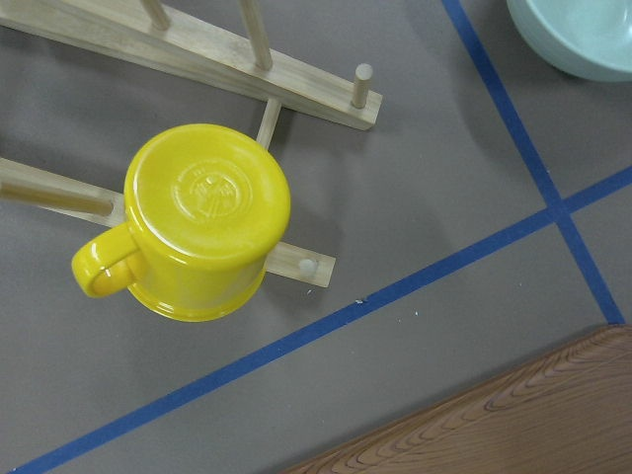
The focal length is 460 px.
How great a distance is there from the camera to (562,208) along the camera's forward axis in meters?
0.286

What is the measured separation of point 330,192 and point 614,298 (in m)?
0.188

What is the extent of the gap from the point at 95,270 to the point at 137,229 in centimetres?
2.9

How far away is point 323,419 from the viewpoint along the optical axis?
28.1 cm

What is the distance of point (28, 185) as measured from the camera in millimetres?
171

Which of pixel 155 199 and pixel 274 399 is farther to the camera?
pixel 274 399

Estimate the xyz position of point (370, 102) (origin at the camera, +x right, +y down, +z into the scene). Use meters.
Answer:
(0.032, -0.081, 0.271)

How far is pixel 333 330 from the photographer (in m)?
0.284

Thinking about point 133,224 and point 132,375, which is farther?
point 132,375

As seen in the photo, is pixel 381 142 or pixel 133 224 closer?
pixel 133 224

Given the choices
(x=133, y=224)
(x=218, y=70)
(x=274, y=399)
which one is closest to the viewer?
(x=133, y=224)

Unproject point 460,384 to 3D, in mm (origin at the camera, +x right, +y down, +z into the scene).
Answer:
(89, 89, 281)

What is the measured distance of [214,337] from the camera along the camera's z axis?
28.5 cm

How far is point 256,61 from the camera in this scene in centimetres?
25.1

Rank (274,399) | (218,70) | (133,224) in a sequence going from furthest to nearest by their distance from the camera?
(274,399) → (218,70) → (133,224)

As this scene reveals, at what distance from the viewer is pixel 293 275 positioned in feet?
0.864

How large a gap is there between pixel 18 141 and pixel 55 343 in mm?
130

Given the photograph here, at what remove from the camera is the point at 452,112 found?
0.947 ft

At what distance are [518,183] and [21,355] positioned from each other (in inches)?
12.98

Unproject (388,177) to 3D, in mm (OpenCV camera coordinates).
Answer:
(46, -39, 288)

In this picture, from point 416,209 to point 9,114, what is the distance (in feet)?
0.875

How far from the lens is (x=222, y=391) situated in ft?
0.930

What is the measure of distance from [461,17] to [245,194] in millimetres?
201
